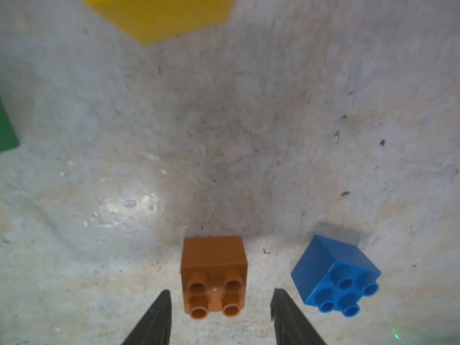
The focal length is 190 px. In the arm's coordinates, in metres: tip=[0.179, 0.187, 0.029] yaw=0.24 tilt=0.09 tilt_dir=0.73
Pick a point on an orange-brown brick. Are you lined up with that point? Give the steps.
Orange-brown brick: at (214, 262)
Where the gripper would land: (226, 293)
Error right in the image ≈ -0.005 m
Error up in the image ≈ 0.017 m
Image right, in the arm's axes = (cos(yaw), sin(yaw)) = (cos(0.24), sin(0.24)) = (0.971, 0.238)
Image up, in the arm's axes = (-sin(yaw), cos(yaw)) = (-0.238, 0.971)
Move = error right × image right + error up × image up = -0.005 × (0.971, 0.238) + 0.017 × (-0.238, 0.971) = (-0.009, 0.015) m
Target = tip + move = (0.179, 0.187) + (-0.009, 0.015) = (0.170, 0.202) m
Length of the move = √((-0.009)² + 0.015²) = 0.017 m
Lined up (within 0.02 m)? 0.017 < 0.02, so yes
